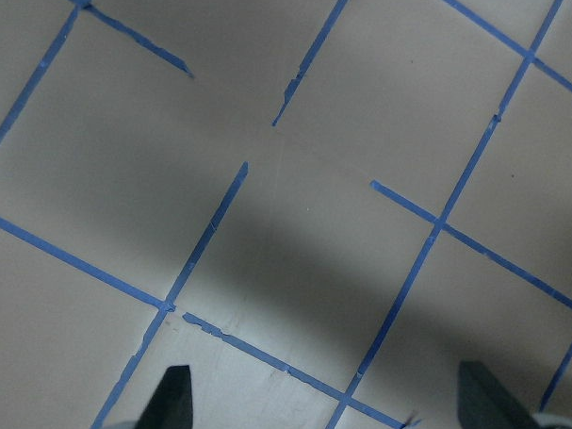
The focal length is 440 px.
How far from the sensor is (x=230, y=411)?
1.630 feet

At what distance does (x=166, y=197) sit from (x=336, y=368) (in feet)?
0.917

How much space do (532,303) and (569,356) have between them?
9.2cm

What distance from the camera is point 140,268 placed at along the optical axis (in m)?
0.477

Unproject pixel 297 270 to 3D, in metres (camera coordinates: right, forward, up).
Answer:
(0.013, 0.505, -0.064)

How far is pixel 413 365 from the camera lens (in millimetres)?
531

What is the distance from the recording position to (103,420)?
1.558ft

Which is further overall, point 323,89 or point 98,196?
point 323,89

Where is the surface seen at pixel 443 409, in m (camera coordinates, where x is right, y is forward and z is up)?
(0.195, 0.539, -0.242)

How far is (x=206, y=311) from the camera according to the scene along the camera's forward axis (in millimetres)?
490

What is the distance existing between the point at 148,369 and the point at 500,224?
1.490 ft

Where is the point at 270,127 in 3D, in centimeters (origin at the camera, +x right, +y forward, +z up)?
(-1.7, 49.6, 9.9)

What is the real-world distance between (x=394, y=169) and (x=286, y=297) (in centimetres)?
19.9

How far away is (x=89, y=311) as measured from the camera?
46.9 cm

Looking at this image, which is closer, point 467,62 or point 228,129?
point 228,129

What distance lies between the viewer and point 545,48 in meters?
0.550

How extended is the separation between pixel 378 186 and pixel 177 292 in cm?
26.2

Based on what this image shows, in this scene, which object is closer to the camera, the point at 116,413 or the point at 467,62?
the point at 116,413

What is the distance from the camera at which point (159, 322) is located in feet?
1.581

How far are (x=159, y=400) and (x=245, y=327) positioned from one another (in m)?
0.383

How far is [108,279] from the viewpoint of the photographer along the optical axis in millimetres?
472
